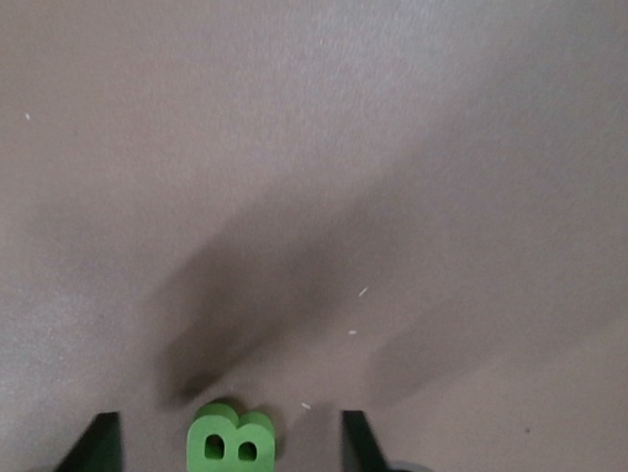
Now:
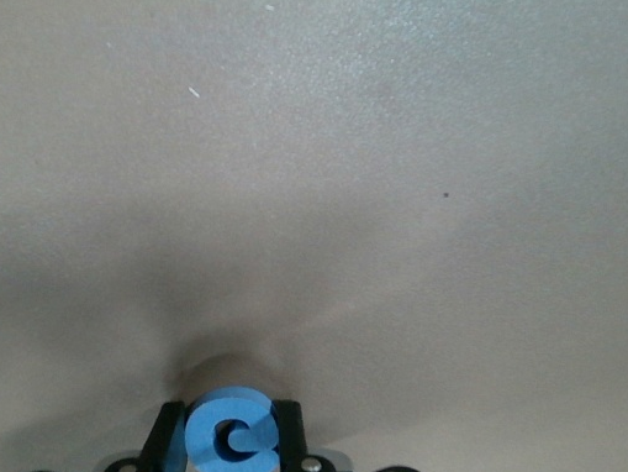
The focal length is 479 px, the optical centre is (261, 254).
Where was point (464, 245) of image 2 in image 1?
[551, 463]
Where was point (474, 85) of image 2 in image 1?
[530, 346]
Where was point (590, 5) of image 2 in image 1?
[611, 266]
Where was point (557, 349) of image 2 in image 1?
out of view
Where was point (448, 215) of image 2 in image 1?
[532, 445]
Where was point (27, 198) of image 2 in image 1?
out of view
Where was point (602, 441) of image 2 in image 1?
out of view
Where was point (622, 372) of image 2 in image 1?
out of view
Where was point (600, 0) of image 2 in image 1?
[618, 260]
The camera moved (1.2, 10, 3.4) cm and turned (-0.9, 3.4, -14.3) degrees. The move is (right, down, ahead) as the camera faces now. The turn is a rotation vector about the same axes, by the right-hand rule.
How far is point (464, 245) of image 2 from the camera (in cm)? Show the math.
Match in image 1: (551, 463)
Lens distortion: small
Without the rotation = (551, 463) rotated by (0.9, -3.4, 14.3) degrees = (455, 507)
Disparity in y = 507 − 245 = 262 px
Pixels from centre = 507 − 254 = 253 px
Depth = (focal length × move down − pixels from centre × move ahead) / disparity = (479 × 10 − 253 × 3.4) / 262 = (4790 − 860.2) / 262 = 3929.8 / 262 = 15.0 cm
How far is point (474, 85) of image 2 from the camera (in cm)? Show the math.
Match in image 1: (530, 346)
Lens distortion: small
Without the rotation = (530, 346) rotated by (0.9, -3.4, 14.3) degrees = (464, 394)
Disparity in y = 394 − 85 = 309 px
Pixels from centre = 394 − 254 = 140 px
Depth = (focal length × move down − pixels from centre × move ahead) / disparity = (479 × 10 − 140 × 3.4) / 309 = (4790 − 476) / 309 = 4314 / 309 = 14.0 cm
